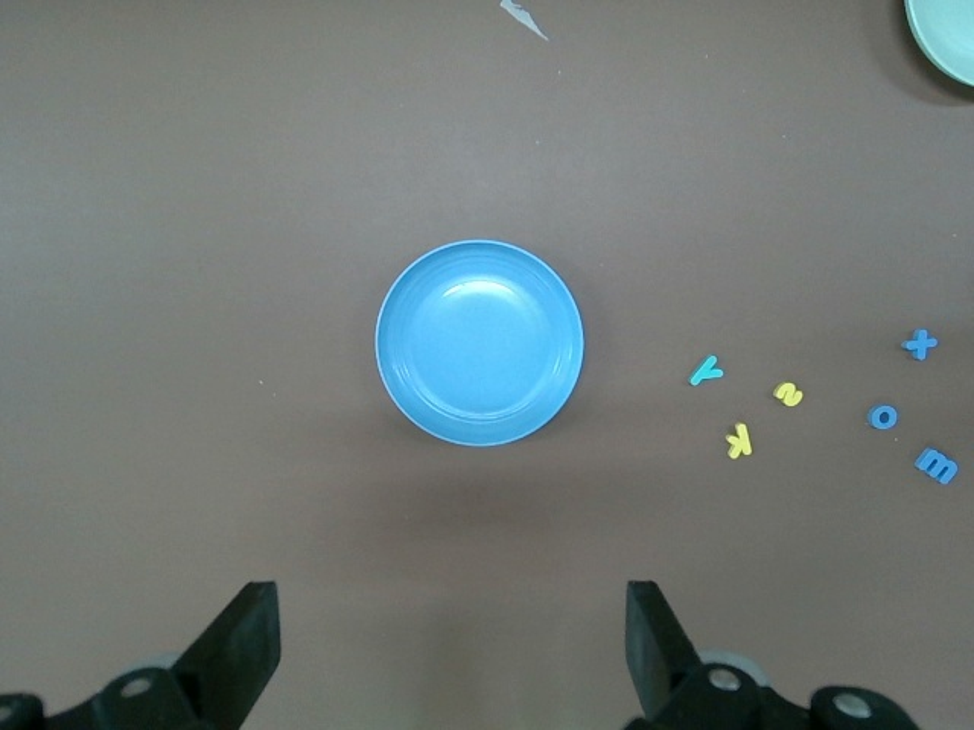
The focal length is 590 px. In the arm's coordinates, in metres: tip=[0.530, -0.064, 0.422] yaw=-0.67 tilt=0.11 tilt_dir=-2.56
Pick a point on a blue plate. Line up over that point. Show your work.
Blue plate: at (480, 341)
Spot straight below the gripper: (495, 353)
Error right in the image ≈ -0.015 m
Error up in the image ≈ 0.012 m
Image right, in the arm's axes = (cos(yaw), sin(yaw)) = (cos(-0.67), sin(-0.67)) = (0.784, -0.621)
Image up, in the arm's axes = (-sin(yaw), cos(yaw)) = (0.621, 0.784)
Move = error right × image right + error up × image up = -0.015 × (0.784, -0.621) + 0.012 × (0.621, 0.784) = (-0.004, 0.019) m
Goal = tip + move = (0.530, -0.064) + (-0.004, 0.019) = (0.526, -0.045) m
Length of the move = √((-0.004)² + 0.019²) = 0.019 m
Lined up already (within 0.02 m)? 0.019 < 0.02, so yes
